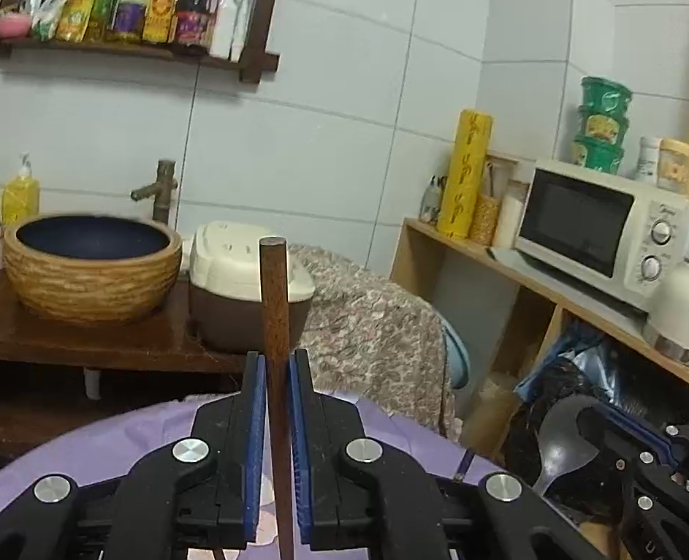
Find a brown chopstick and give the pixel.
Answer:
(277, 417)

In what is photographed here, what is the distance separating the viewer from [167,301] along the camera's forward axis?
36.24 inches

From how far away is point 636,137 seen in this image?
104.0 centimetres

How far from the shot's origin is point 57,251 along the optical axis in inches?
33.59

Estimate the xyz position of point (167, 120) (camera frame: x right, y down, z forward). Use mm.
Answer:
(-438, -402, 1015)

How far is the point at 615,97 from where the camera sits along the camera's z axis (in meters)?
0.894

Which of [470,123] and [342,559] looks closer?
[342,559]

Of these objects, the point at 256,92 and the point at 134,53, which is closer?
the point at 134,53

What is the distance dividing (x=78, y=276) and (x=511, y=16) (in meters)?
1.402

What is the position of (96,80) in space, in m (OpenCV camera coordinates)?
(-0.597, -0.491, 0.900)

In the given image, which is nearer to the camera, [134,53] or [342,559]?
[342,559]

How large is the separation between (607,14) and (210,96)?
1.235 metres

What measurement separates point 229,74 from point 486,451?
1.255 m

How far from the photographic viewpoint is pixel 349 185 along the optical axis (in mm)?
1295

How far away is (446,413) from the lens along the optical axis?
1.096 metres

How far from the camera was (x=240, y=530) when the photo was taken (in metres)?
0.068

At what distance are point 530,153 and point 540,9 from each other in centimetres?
45.5

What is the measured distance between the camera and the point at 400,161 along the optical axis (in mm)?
1337
